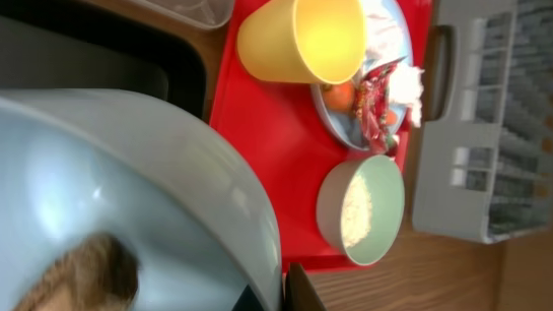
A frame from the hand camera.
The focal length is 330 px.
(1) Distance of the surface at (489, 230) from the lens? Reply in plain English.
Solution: Maybe 50.4 cm.
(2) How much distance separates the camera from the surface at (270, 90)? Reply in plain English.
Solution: Roughly 30.4 cm from the viewpoint.
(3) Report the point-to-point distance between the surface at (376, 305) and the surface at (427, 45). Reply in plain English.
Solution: Estimated: 39.4 cm.
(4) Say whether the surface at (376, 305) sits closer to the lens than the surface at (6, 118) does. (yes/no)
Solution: No
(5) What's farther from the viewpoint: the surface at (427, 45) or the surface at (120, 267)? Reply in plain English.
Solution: The surface at (427, 45) is the more distant one.
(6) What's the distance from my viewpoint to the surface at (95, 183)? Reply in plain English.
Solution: About 12.0 cm from the camera.
